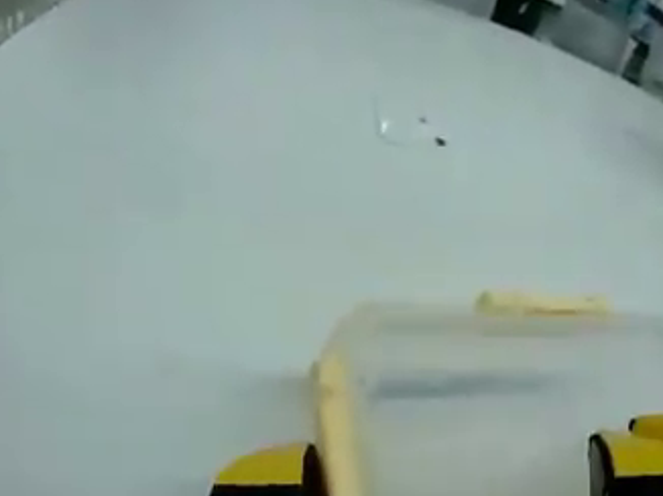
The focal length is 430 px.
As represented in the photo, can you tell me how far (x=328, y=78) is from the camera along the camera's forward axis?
0.405m

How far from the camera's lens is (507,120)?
44.0cm

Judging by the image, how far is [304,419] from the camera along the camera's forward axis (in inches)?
6.96

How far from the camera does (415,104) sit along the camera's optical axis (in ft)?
1.330

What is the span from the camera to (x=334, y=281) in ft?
0.768

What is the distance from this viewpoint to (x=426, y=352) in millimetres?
200

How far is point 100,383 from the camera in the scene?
167 mm

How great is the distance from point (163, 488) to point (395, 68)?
46.0 centimetres

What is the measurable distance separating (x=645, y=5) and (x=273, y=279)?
466.1 cm

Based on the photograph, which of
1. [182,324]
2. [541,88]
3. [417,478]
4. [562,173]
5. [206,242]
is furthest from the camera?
[541,88]

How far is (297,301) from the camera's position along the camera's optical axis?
0.721 feet

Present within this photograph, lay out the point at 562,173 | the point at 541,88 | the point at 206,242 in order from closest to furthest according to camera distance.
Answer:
the point at 206,242 → the point at 562,173 → the point at 541,88

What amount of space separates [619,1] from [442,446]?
14.844 feet

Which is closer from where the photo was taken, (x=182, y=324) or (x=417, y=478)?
(x=417, y=478)

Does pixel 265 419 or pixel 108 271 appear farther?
pixel 108 271

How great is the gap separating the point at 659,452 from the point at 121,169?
30.3cm

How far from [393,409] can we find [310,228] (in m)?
0.119

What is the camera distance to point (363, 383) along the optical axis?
18.6 cm

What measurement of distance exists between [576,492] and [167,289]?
0.222 meters

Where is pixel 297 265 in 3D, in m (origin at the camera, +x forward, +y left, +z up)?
(0.236, 0.019, -0.009)

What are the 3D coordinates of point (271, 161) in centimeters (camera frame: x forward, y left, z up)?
(29.4, 4.3, 5.8)

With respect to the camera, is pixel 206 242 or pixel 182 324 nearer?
pixel 182 324

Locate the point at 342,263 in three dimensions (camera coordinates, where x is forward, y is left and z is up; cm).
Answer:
(24.4, -0.6, -0.8)
